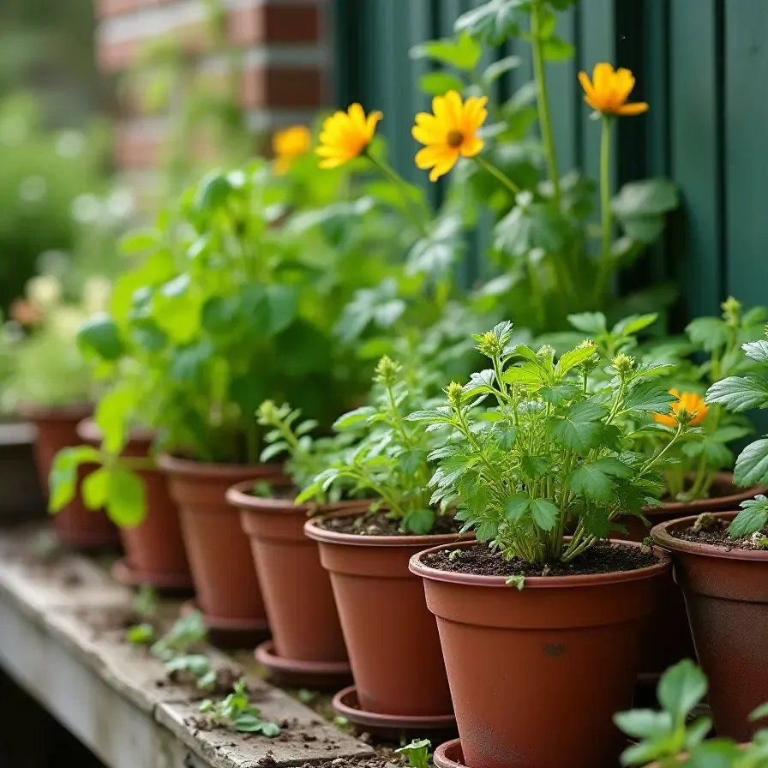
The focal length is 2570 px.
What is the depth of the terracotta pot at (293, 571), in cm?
186.6
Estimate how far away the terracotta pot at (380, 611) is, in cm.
171.4
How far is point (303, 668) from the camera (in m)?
1.88
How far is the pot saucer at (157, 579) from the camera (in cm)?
225.6
